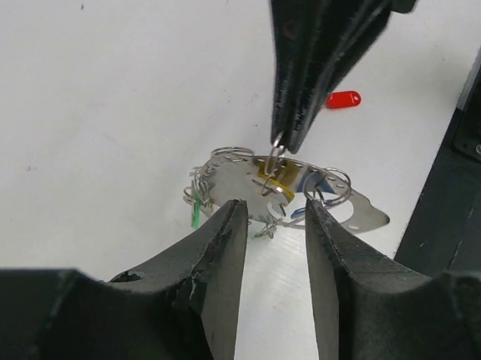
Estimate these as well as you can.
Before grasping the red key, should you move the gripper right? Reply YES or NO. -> YES
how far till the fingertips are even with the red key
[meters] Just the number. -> 0.261
